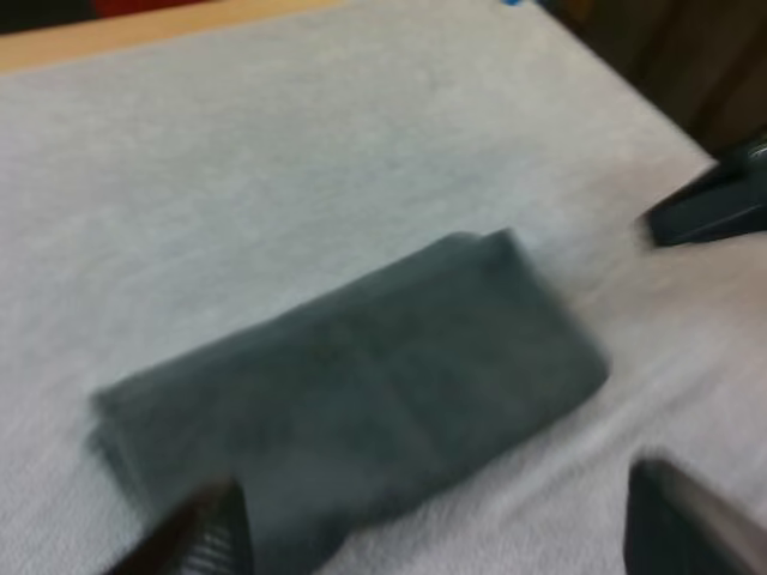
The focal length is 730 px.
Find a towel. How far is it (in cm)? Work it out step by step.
Location: (361, 397)
Edges: (147, 507), (572, 320)
Size in the image = √((572 − 147)² + (507 − 320)²) = 464 px
Physical size ≈ 27.8 cm
Distance = focal length × physical size / size in the image = 730 × 27.8 / 464 = 43.7 cm
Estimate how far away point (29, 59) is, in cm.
51.0
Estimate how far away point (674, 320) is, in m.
0.498
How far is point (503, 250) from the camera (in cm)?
49.9
